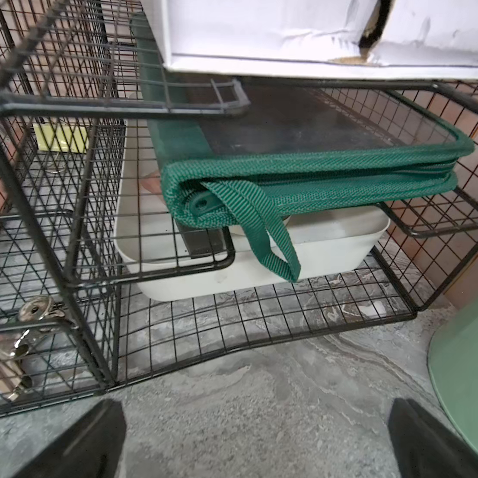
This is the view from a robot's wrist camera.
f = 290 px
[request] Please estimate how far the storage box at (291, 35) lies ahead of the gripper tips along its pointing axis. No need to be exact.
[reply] It's 2 inches.
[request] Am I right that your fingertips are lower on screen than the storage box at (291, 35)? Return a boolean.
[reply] True.
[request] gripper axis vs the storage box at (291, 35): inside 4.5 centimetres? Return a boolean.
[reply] False
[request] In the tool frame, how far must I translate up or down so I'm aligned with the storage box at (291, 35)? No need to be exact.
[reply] Shift 4 inches up.
